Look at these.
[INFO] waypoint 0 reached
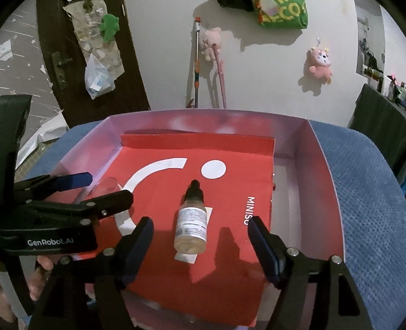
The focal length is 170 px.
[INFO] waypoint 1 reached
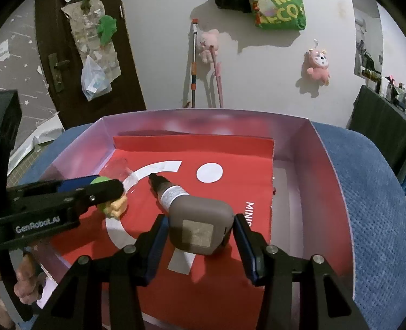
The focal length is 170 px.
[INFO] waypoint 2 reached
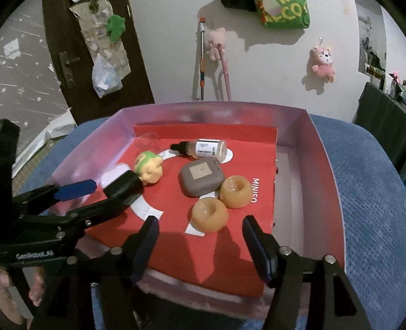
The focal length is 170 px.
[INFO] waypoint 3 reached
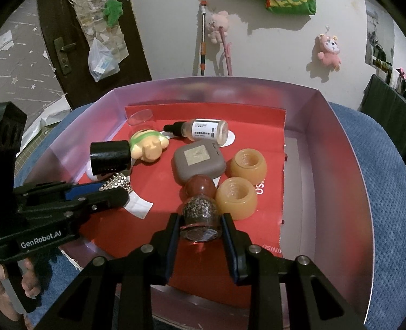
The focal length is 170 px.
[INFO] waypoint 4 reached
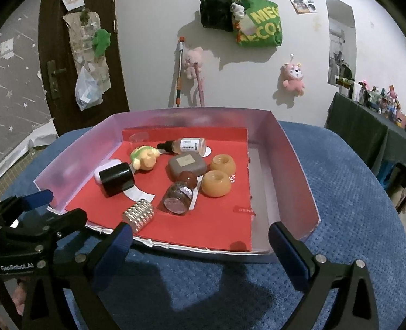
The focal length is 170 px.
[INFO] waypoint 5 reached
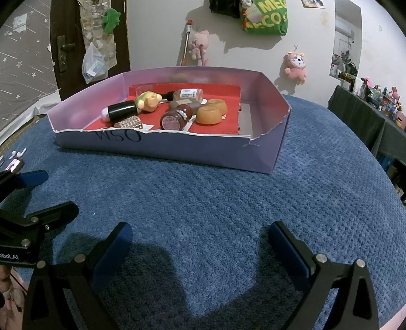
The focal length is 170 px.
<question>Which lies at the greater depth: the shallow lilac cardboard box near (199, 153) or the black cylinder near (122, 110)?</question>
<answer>The black cylinder.</answer>
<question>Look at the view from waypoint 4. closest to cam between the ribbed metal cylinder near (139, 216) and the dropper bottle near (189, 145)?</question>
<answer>That would be the ribbed metal cylinder.</answer>
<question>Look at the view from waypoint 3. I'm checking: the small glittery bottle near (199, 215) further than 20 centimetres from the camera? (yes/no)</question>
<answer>no</answer>
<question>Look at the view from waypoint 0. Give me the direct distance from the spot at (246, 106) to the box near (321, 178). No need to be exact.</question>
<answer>The distance is about 123 centimetres.</answer>
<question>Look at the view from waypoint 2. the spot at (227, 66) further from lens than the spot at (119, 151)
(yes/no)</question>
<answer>yes</answer>
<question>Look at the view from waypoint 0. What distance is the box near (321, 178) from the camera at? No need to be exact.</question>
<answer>It's 12 centimetres away.</answer>
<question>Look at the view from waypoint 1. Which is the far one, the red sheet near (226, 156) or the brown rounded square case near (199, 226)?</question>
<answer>It would be the red sheet.</answer>
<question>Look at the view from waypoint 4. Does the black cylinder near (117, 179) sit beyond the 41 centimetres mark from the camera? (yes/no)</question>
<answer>no</answer>
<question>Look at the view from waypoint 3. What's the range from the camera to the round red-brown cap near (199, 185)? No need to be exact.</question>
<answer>The depth is 13 centimetres.</answer>
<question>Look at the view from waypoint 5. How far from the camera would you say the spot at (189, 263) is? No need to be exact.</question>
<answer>9 centimetres from the camera.</answer>
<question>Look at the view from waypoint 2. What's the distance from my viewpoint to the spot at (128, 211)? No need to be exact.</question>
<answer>Approximately 18 centimetres.</answer>
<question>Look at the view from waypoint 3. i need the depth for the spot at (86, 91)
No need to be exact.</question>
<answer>The camera is 76 centimetres from the spot at (86, 91).</answer>
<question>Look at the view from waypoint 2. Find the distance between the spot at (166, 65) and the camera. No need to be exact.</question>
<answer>Depth: 121 centimetres.</answer>
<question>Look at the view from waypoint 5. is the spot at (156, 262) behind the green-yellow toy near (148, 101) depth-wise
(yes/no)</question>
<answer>no</answer>
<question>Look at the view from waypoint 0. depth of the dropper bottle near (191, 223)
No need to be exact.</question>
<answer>The dropper bottle near (191, 223) sits about 13 centimetres away.</answer>
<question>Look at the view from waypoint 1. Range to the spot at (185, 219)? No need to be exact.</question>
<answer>11 centimetres, roughly.</answer>
